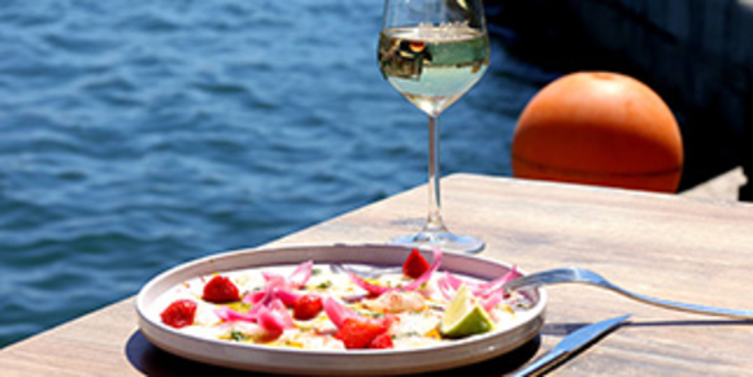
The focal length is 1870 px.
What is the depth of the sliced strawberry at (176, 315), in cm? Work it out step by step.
Opposite edges: (160, 314), (195, 314)
Real size: about 2.4 cm
Size in the image = 195 - 160 = 35 px
Depth = focal length * real size / size in the image = 1870 * 2.4 / 35 = 128.2 cm
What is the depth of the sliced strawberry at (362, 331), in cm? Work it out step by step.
Opposite edges: (338, 328), (387, 330)
Real size: about 3.3 cm
Size in the image = sqrt((387 - 338)^2 + (330 - 328)^2) = 49 px
Depth = focal length * real size / size in the image = 1870 * 3.3 / 49 = 125.9 cm
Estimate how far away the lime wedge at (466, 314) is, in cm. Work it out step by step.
Opposite edges: (439, 323), (493, 323)
Real size: about 3.7 cm
Size in the image = 493 - 439 = 54 px
Depth = focal length * real size / size in the image = 1870 * 3.7 / 54 = 128.1 cm
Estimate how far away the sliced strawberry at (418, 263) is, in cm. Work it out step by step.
Opposite edges: (402, 273), (423, 255)
Real size: about 2.0 cm
Size in the image = sqrt((423 - 402)^2 + (273 - 255)^2) = 28 px
Depth = focal length * real size / size in the image = 1870 * 2.0 / 28 = 133.6 cm
